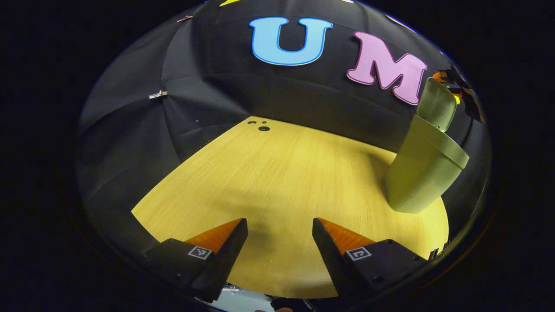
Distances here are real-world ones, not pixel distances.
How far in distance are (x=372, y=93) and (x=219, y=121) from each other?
78.1 centimetres

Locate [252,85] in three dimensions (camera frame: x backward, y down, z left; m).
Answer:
(-0.558, -0.400, 0.121)

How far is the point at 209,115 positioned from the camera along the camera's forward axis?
67.2 centimetres

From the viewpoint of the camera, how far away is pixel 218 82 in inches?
22.22

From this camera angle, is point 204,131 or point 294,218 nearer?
point 294,218

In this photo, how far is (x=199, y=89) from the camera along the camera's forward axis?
0.556 metres

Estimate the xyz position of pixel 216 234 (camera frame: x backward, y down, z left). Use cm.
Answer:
(-10.2, 7.7, 5.7)

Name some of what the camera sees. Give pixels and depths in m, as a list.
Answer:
- table [277, 173]: 0.401 m

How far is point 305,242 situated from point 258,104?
2.220 ft

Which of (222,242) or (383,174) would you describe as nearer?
(222,242)

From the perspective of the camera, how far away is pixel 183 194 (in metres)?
0.288

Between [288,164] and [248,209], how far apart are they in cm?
21.1

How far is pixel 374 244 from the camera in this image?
6.6cm

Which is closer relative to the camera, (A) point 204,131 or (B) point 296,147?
(B) point 296,147

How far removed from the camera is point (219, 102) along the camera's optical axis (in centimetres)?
64.0

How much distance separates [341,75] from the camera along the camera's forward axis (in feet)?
1.325

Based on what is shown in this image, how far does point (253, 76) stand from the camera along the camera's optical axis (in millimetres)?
514

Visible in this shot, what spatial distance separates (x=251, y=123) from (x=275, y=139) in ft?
0.710
